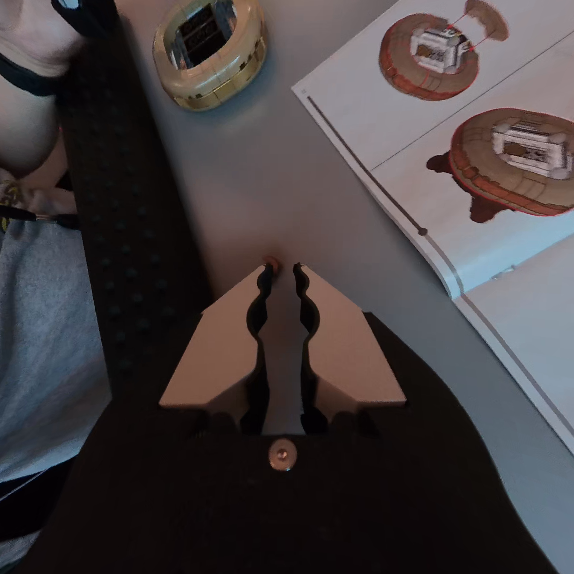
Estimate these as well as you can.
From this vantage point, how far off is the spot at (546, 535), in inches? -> Approximately 4.5 in.
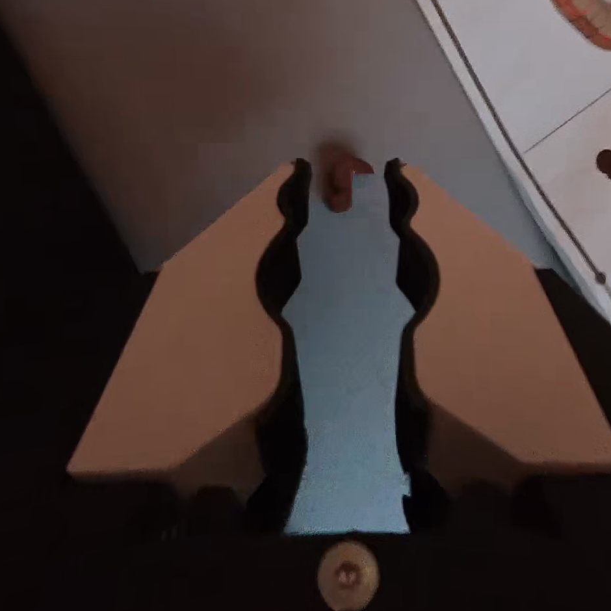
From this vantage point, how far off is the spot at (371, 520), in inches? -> Approximately 7.9 in.
